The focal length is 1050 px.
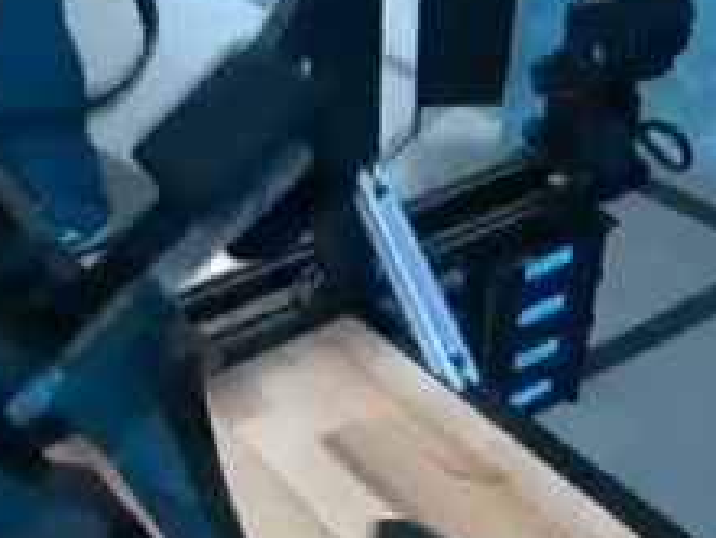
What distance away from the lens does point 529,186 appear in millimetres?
905

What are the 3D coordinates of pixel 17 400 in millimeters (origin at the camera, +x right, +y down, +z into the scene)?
(-76, 29, 224)

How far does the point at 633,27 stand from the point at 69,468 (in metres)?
0.660

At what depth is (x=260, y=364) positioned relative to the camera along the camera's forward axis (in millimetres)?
725

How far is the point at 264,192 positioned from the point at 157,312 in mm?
37

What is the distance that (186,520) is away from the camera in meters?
0.225

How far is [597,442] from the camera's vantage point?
1.964 m

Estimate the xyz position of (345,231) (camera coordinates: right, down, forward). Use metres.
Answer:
(-0.012, -0.024, 0.743)

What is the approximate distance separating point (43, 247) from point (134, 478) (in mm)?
57

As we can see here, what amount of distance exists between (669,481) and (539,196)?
45.35 inches

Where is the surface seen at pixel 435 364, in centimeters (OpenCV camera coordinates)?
(4.8, 6.4, 71.0)

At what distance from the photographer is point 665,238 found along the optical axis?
100.52 inches

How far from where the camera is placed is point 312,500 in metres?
0.613

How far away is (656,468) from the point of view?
1.906 meters

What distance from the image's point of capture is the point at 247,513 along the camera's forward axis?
1.986ft

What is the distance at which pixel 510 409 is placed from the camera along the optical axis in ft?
2.236
